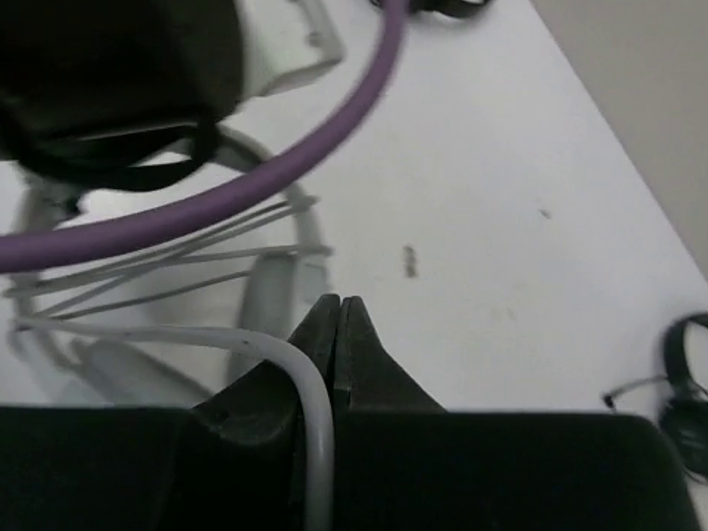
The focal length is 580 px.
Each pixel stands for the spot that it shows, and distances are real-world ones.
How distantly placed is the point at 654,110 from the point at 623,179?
0.085 metres

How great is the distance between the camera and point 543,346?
22.88 inches

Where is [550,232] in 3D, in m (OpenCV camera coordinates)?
(0.209, -0.035, 0.612)

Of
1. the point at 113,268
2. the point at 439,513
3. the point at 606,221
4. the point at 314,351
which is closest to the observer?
the point at 439,513

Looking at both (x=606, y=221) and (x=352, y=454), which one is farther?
(x=606, y=221)

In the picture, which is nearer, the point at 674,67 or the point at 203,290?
the point at 203,290

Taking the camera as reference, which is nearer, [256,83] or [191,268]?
[256,83]

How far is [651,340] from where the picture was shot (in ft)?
2.038

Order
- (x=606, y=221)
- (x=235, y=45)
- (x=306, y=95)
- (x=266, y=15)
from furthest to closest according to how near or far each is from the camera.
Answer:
(x=606, y=221) > (x=306, y=95) > (x=266, y=15) > (x=235, y=45)

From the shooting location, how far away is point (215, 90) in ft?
0.511

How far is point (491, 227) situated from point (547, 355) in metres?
0.140

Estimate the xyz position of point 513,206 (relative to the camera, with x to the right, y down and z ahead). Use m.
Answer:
(0.168, -0.062, 0.605)

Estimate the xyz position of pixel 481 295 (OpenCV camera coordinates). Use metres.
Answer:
(0.125, 0.029, 0.574)

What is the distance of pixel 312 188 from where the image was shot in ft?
1.787

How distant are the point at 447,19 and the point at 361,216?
0.259 meters

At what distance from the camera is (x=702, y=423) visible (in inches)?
22.00

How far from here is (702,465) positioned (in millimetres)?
564

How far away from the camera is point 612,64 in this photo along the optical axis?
0.623 metres

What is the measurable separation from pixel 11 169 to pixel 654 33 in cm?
61.0

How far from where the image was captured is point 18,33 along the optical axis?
0.430ft

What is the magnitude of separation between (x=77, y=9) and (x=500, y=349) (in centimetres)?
50.6

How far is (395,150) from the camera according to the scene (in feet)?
1.897

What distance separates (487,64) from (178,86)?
1.813 feet
